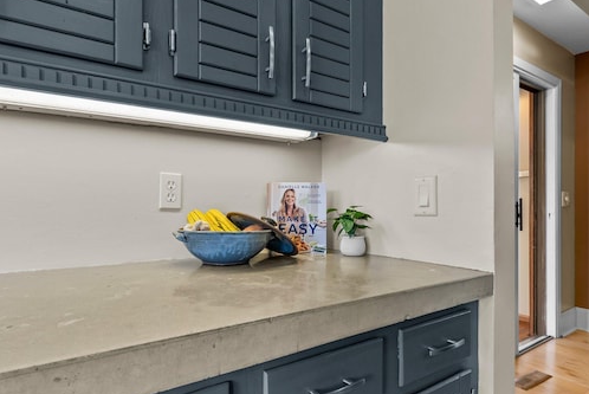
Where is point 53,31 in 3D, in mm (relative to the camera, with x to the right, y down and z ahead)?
(-506, -347, 771)

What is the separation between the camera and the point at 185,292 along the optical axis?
2.46ft

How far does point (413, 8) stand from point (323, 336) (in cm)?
121

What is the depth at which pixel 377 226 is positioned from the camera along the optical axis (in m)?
1.45

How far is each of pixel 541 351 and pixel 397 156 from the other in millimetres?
2480

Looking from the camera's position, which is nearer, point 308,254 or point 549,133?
point 308,254

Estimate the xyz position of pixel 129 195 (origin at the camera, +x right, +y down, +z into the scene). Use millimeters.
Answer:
(-511, -3, 1124)

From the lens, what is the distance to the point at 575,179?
3.54 metres

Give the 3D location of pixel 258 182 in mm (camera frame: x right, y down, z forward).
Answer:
(-144, -53, 1465)

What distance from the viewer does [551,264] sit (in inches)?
127

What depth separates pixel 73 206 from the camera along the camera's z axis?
1.02 meters

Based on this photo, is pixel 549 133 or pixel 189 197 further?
pixel 549 133

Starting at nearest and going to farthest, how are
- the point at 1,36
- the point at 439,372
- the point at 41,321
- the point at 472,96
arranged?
the point at 41,321 < the point at 1,36 < the point at 439,372 < the point at 472,96

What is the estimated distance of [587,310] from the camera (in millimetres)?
3393

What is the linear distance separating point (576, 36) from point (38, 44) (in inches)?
148

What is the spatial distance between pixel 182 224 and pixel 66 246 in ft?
1.17

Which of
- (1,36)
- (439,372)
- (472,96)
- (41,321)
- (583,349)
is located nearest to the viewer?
(41,321)

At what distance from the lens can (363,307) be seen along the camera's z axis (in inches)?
29.1

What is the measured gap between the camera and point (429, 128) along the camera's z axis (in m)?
1.31

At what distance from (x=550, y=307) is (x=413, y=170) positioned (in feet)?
8.86

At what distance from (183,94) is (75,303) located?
57 cm

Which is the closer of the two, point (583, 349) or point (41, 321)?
point (41, 321)

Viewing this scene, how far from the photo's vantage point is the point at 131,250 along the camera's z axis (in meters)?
1.12
